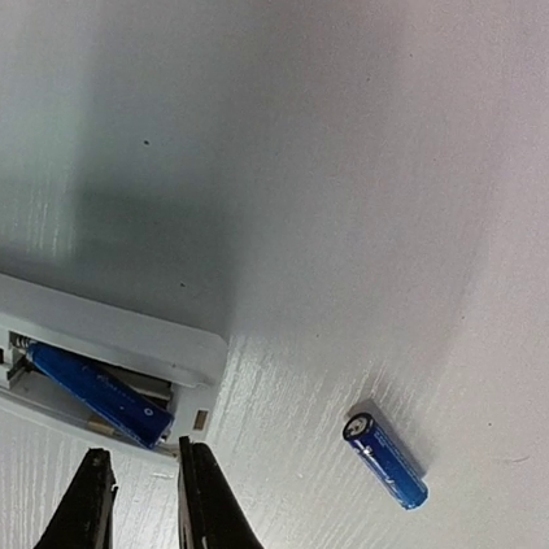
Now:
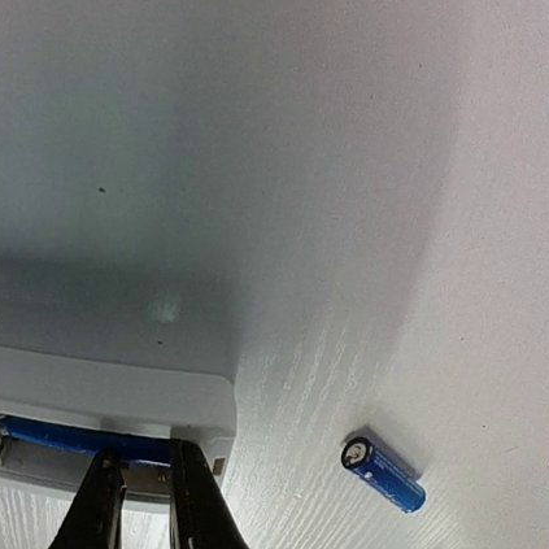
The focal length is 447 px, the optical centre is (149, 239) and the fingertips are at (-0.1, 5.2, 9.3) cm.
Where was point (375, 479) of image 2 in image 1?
[375, 456]
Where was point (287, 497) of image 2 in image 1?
[289, 476]
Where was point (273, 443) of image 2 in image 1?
[275, 411]
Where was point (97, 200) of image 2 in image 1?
[143, 151]
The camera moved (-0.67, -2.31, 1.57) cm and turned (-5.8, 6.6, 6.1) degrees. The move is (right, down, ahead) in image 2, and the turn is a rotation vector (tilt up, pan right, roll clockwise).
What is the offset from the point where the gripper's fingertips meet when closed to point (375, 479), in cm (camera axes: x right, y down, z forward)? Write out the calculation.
Match in image 1: (375, 456)
Lens distortion: too large to triangulate
Depth by eye ≈ 10.3 cm
Right of the camera ≈ 6.4 cm
Down from the camera ≈ 6.8 cm
From the fingertips = (right, down, depth) − fingertips = (6.4, 6.8, 10.3) − (-0.1, 5.2, 9.3) = (6.5, 1.6, 1.0) cm
Between the fingers? no
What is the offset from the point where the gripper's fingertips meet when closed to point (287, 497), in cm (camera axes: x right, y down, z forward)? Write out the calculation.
Match in image 1: (289, 476)
Lens distortion: too large to triangulate
Depth by eye ≈ 12.0 cm
Right of the camera ≈ 4.4 cm
Down from the camera ≈ 8.1 cm
From the fingertips = (right, down, depth) − fingertips = (4.4, 8.1, 12.0) − (-0.1, 5.2, 9.3) = (4.5, 2.9, 2.7) cm
Between the fingers? no
